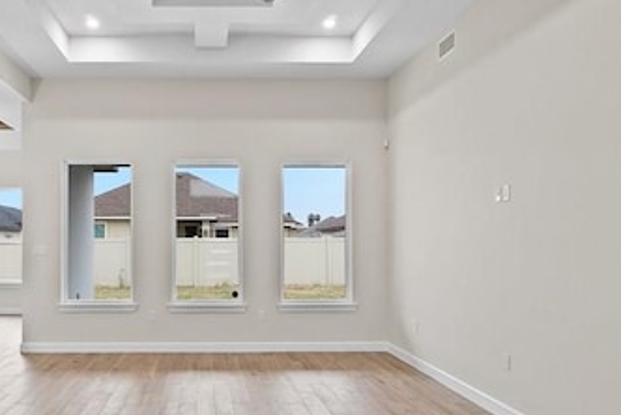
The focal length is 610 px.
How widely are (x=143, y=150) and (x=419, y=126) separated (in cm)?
303

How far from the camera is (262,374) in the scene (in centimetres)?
573

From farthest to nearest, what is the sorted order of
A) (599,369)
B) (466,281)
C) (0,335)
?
(0,335) → (466,281) → (599,369)

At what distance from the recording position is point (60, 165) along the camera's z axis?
264 inches

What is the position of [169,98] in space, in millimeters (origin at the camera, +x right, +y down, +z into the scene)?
(-1647, -1259, 6967)

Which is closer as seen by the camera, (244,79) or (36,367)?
(36,367)

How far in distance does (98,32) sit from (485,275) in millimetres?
4313

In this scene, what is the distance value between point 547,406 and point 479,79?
2.47 m

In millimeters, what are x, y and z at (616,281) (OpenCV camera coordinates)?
(1547, 393, 3427)

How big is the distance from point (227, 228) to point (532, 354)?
3886 millimetres

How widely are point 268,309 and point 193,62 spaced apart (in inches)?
113

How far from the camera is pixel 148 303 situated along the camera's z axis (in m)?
6.77

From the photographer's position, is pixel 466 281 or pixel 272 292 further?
pixel 272 292

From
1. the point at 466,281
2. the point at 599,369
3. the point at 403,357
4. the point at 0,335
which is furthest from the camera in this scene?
the point at 0,335

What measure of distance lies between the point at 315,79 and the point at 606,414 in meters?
4.80

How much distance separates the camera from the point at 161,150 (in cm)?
692

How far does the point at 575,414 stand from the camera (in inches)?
146

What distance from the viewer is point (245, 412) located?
4408mm

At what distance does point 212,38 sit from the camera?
6.06 meters

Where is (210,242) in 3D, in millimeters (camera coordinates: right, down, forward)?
(-1200, 412, 7119)

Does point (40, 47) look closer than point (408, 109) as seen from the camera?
Yes

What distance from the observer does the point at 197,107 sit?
7016mm

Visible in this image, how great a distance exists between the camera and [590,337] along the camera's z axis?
3613mm
